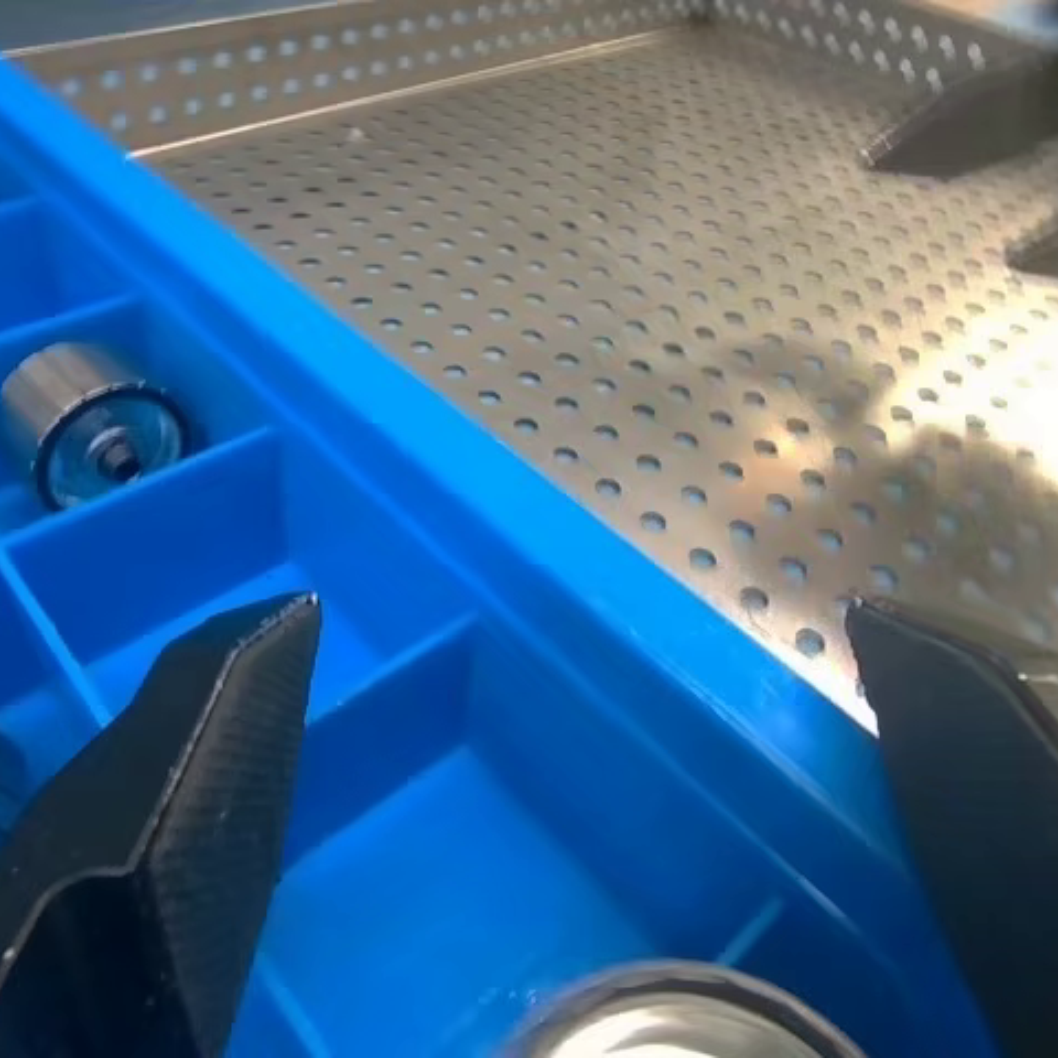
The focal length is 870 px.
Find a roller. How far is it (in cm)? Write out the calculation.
Location: (95, 419)
Edges: (15, 447), (152, 386)
Size in the image = sqrt((152 - 15)**2 + (447 - 386)**2) = 150 px
Real size ~ 2.8 cm
Depth = focal length * real size / size in the image = 870 * 2.8 / 150 = 16.2 cm
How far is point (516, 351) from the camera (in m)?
0.24
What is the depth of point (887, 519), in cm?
21.0
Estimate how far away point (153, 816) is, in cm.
6.2
